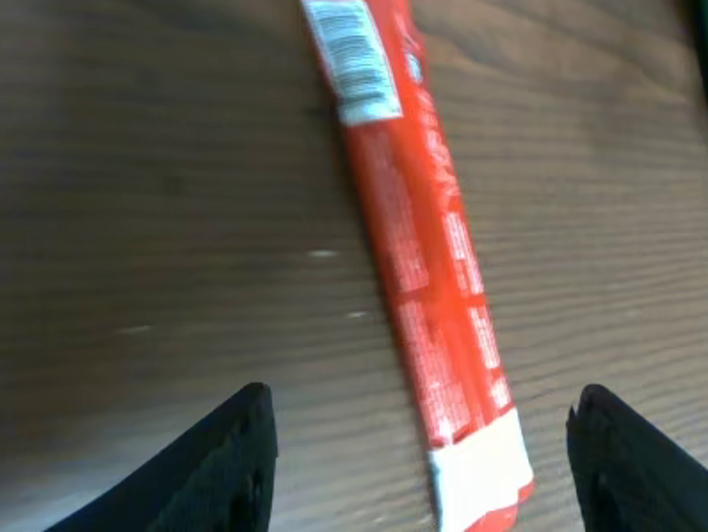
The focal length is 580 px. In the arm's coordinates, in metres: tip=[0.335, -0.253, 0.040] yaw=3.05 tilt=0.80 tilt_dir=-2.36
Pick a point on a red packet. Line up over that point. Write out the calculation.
Red packet: pixel (356, 8)
Spot straight below the gripper: (298, 376)
Offset right in the picture ~ 0.009 m
Offset up in the picture ~ 0.092 m
Picture right, in the arm's axes = (cos(yaw), sin(yaw)) = (cos(3.05), sin(3.05)) = (-0.996, 0.091)
Picture up, in the arm's axes = (-sin(yaw), cos(yaw)) = (-0.091, -0.996)
Move = offset right * picture right + offset up * picture up = 0.009 * (-0.996, 0.091) + 0.092 * (-0.091, -0.996) = (-0.017, -0.091) m
Goal = tip + move = (0.335, -0.253) + (-0.017, -0.091) = (0.318, -0.344) m
Distance to move = sqrt((-0.017)**2 + (-0.091)**2) = 0.093 m
Lined up before moving (within 0.02 m)? 0.093 >= 0.02, so no
